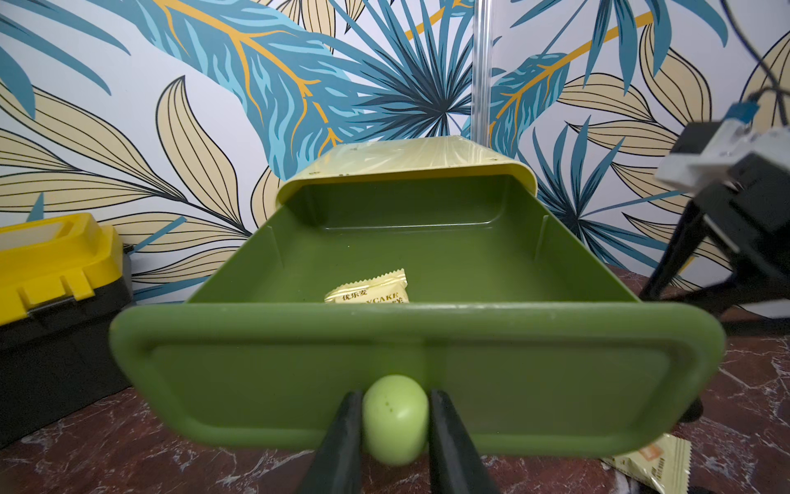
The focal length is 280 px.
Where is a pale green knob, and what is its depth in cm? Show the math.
Position in the image: (396, 400)
Endpoints: (362, 420), (428, 420)
Span in pixels = 428 - 362 = 66 px
Real span: about 1.9 cm
Distance from the camera = focal length * real span / span in pixels = 280 * 1.9 / 66 = 8.1 cm
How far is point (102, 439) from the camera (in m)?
0.283
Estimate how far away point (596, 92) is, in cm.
51.5
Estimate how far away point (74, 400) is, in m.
0.307
